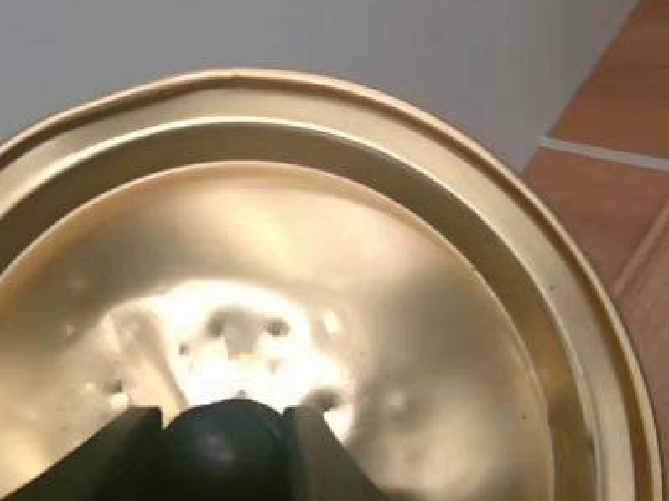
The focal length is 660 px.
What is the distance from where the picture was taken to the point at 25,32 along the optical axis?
0.33m

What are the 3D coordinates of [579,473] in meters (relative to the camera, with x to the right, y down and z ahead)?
(0.048, 0.044, 0.132)

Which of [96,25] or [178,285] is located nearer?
[178,285]

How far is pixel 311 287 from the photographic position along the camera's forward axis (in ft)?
0.47

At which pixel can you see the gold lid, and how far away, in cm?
(250, 356), 13.8 cm

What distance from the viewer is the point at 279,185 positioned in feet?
0.48

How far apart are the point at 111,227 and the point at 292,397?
5.5cm

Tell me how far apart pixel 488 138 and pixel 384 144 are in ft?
1.39

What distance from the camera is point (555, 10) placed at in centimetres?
56.1

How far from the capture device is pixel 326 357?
0.456 ft

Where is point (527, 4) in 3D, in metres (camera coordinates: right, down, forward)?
(0.154, -0.199, 0.540)

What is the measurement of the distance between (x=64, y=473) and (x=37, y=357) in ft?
0.18

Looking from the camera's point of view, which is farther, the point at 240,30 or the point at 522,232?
the point at 240,30

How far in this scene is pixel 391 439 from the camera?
0.14 m

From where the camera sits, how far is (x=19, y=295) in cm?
14.0

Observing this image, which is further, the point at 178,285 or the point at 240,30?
the point at 240,30

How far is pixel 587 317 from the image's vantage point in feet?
0.44

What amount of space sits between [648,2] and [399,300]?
0.67 meters
